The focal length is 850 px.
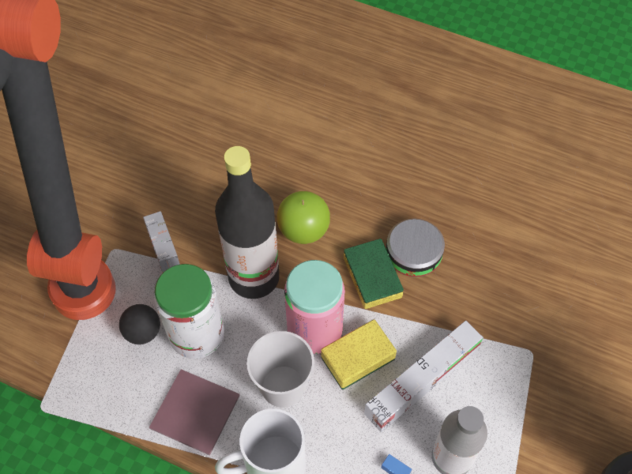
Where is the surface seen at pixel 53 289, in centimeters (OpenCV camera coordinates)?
(-37.4, 7.5, 120.4)

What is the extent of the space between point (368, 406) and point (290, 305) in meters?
0.169

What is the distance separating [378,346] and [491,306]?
0.623 feet

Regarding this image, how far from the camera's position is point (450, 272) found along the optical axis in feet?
4.126

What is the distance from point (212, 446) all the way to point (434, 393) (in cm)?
30.9

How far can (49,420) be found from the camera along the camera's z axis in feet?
6.173

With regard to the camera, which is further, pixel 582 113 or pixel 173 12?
pixel 173 12

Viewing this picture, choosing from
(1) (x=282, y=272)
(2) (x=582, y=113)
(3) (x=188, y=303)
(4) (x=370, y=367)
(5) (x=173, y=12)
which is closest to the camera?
(3) (x=188, y=303)

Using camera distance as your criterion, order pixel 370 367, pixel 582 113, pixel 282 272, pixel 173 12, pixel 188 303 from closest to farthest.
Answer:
1. pixel 188 303
2. pixel 370 367
3. pixel 282 272
4. pixel 582 113
5. pixel 173 12

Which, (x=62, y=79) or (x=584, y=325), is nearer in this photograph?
(x=584, y=325)

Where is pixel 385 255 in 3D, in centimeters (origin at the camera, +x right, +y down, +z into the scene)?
(10.3, 2.7, 124.3)

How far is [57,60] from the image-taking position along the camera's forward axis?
1470 millimetres

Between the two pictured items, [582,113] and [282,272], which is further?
[582,113]

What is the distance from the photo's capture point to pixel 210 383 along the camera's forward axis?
1.161m

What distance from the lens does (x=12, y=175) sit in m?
1.348

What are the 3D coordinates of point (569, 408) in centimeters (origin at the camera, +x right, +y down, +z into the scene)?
(34.5, 23.4, 115.0)

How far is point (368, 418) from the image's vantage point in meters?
1.140

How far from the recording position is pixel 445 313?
1.223 m

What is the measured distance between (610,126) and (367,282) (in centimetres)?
51.1

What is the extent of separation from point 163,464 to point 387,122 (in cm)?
92.3

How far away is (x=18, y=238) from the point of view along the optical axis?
1288 millimetres

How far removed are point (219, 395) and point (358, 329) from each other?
21.1cm

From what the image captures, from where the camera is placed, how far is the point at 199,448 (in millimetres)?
1116
